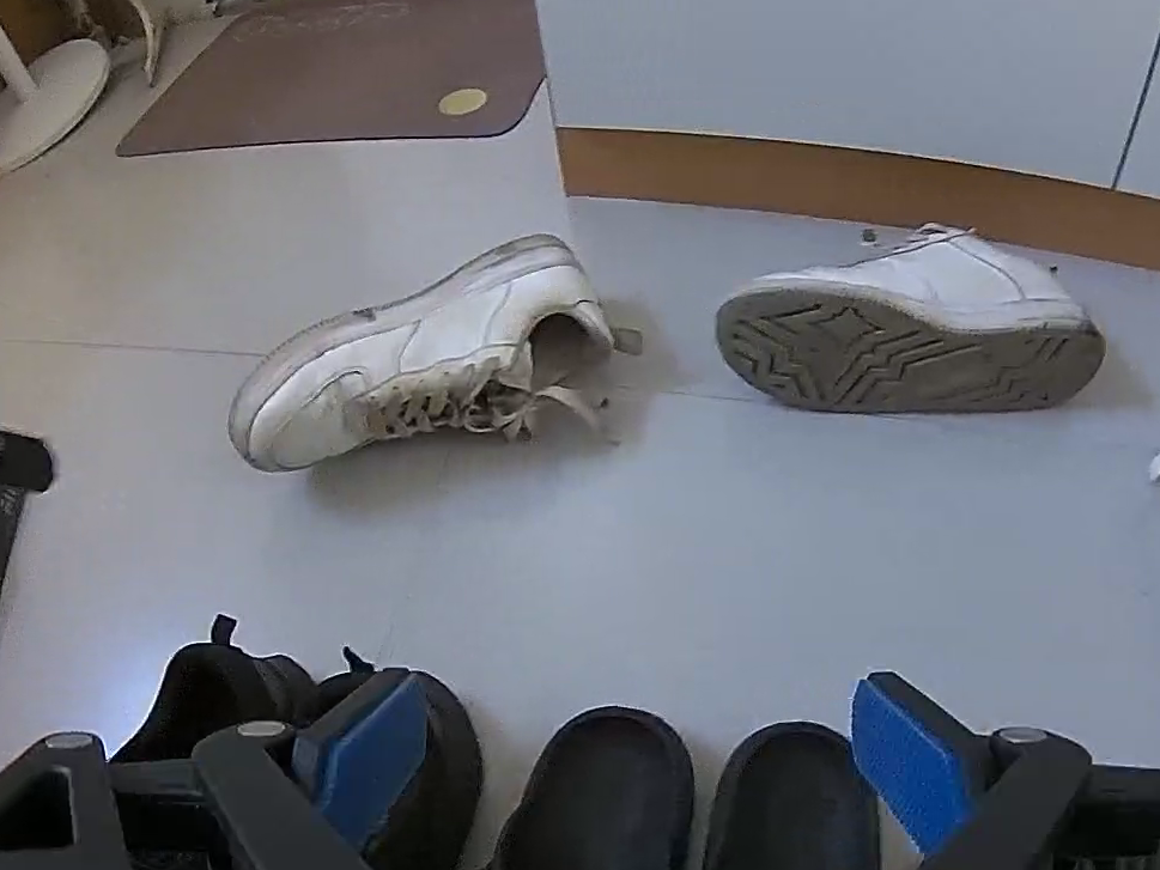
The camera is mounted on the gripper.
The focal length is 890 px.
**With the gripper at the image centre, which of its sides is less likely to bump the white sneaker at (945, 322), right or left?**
Left

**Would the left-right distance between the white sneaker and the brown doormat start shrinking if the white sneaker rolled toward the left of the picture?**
Yes

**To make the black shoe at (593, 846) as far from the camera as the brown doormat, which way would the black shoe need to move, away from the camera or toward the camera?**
Away from the camera

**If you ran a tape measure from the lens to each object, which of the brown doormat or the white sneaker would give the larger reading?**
The brown doormat

